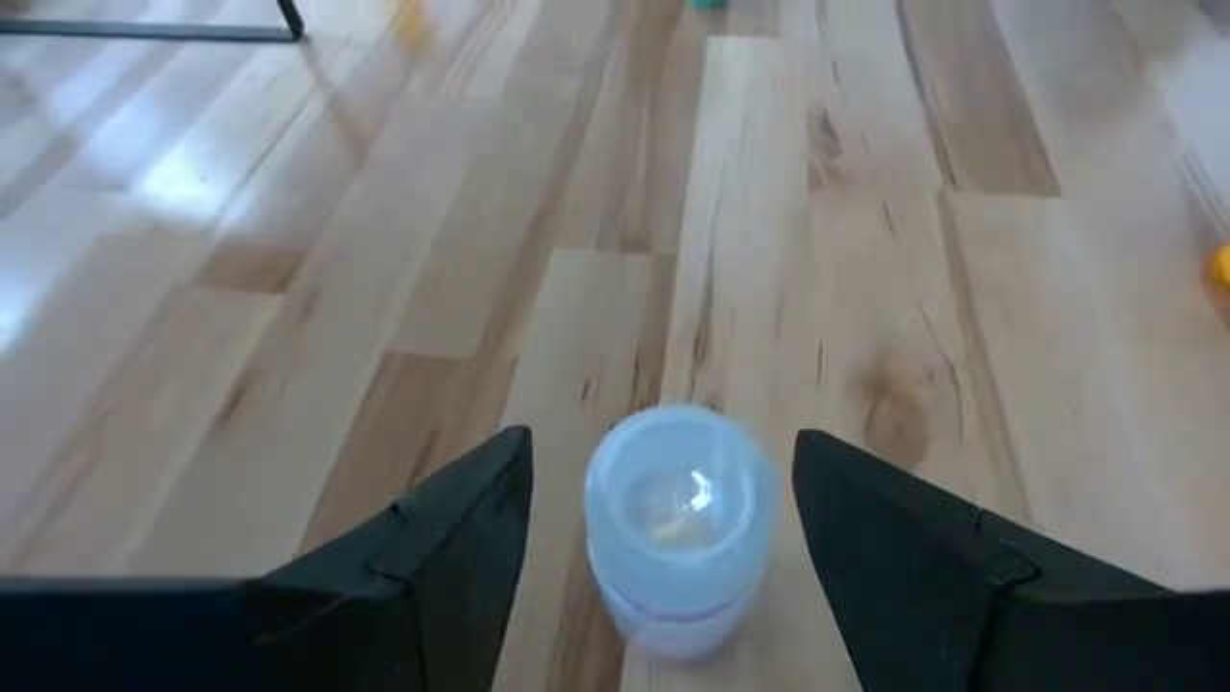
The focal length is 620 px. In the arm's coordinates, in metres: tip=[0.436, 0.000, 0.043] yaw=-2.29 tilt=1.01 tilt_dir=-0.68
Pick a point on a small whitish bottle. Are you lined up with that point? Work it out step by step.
Small whitish bottle: pixel (677, 518)
Going straight down, the gripper lands at: (677, 459)
Offset right in the picture ≈ 0.000 m
Offset up in the picture ≈ -0.012 m
Picture right, in the arm's axes = (cos(yaw), sin(yaw)) = (cos(-2.29), sin(-2.29)) = (-0.659, -0.752)
Picture up, in the arm's axes = (-sin(yaw), cos(yaw)) = (0.752, -0.659)
Move = offset right · picture right + offset up · picture up = 0.000 · (-0.659, -0.752) + (-0.012) · (0.752, -0.659) = (-0.009, 0.008) m
Target = tip + move = (0.436, 0.000) + (-0.009, 0.008) = (0.427, 0.008) m
Length of the move = √((-0.009)² + 0.008²) = 0.012 m
Lined up (within 0.02 m)? 0.012 < 0.02, so yes
